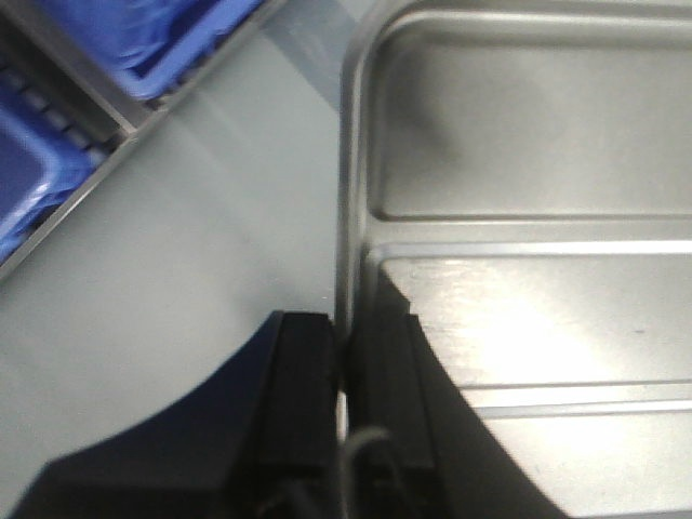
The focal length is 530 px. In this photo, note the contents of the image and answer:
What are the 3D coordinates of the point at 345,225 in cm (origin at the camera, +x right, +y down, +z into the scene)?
(0.3, -0.2, 11.2)

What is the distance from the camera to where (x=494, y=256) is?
0.418ft

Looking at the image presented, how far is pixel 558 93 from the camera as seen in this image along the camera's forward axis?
11.1 centimetres

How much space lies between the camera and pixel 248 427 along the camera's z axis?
0.067 metres

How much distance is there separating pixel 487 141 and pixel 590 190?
0.087ft

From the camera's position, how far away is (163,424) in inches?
2.65

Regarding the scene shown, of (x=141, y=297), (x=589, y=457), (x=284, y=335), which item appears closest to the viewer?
(x=284, y=335)

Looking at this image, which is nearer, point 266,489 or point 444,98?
point 266,489

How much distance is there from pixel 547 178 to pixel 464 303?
0.116ft

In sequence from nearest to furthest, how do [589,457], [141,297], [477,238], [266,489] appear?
[266,489], [477,238], [589,457], [141,297]

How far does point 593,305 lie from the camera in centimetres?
13.3

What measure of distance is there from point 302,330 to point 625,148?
0.260ft

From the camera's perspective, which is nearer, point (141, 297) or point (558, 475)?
point (558, 475)

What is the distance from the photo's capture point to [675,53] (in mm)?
110

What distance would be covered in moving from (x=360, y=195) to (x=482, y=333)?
0.168 ft

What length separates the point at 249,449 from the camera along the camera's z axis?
0.065 meters

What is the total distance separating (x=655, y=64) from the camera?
4.37 inches

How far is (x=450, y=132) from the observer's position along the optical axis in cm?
11.1

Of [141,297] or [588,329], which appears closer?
[588,329]

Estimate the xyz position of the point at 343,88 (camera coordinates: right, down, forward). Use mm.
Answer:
(2, -29, 103)

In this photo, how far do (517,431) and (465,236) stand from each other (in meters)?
0.062

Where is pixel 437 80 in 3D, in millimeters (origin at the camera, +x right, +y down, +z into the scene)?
(21, -31, 107)
